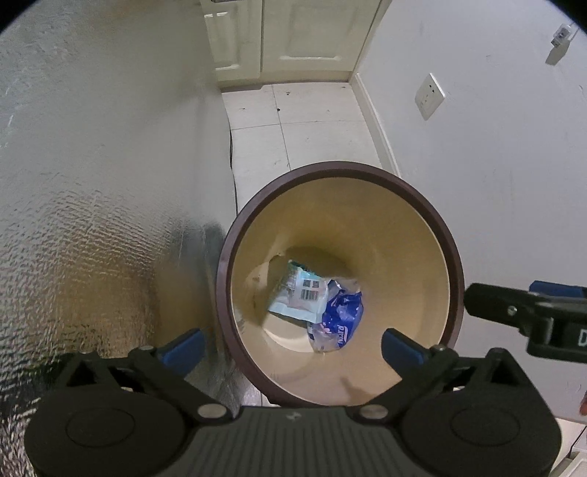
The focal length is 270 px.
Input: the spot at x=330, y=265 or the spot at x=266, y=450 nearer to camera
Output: spot at x=266, y=450
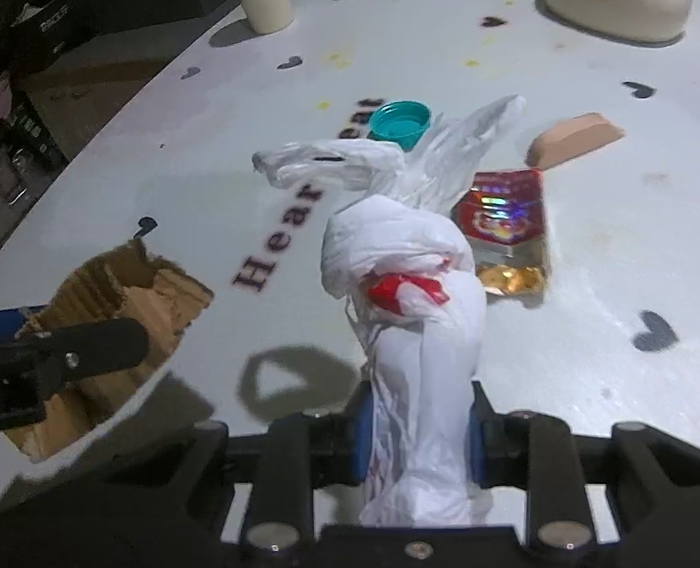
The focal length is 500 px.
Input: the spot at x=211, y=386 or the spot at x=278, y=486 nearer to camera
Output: spot at x=278, y=486
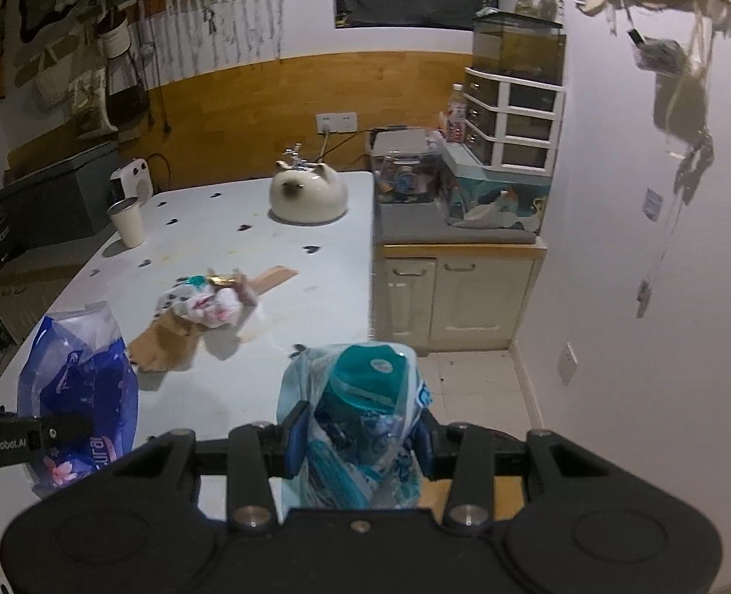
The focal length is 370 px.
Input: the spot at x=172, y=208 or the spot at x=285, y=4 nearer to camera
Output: spot at x=172, y=208
